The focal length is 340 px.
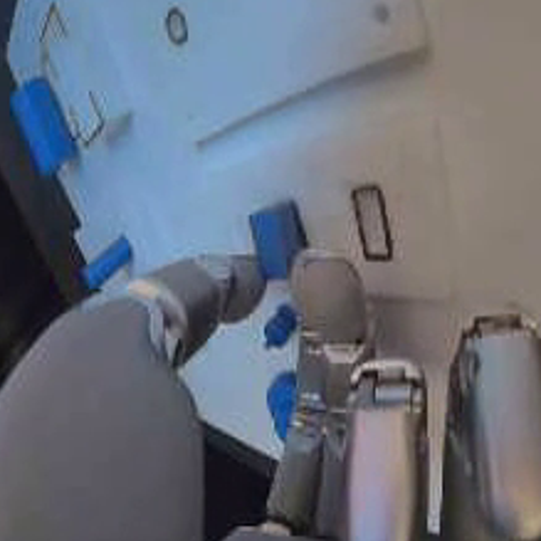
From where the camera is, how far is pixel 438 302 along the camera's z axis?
11.6 centimetres

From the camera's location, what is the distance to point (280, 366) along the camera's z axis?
0.669 feet

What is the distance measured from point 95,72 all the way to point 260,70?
10.6 centimetres

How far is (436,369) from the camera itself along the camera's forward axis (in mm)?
130

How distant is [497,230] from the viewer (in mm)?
92

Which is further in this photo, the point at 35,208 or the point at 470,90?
the point at 35,208

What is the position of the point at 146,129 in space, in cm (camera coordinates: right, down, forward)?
(-6.4, -6.1, 16.7)

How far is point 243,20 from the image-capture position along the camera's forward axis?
10.6 cm

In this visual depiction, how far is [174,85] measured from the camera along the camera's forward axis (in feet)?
0.457

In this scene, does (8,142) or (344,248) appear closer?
(344,248)

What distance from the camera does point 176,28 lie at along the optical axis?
124 millimetres

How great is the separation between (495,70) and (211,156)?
0.113m

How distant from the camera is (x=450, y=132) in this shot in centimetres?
9.0

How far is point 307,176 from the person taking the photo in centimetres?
12.3

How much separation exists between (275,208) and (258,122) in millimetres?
28

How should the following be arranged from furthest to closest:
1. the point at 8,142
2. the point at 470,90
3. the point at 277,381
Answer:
the point at 8,142
the point at 277,381
the point at 470,90

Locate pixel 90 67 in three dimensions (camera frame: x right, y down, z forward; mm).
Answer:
(-94, -91, 156)

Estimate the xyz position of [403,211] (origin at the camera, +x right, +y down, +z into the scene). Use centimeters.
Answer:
(4.4, -1.6, 10.6)

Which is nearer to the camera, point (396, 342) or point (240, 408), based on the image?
point (396, 342)

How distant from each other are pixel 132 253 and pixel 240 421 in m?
0.145

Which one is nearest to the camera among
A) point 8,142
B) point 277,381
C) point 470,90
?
point 470,90

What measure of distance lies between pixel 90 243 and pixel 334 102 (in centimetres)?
25.6

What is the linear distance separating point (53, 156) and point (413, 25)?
0.791ft
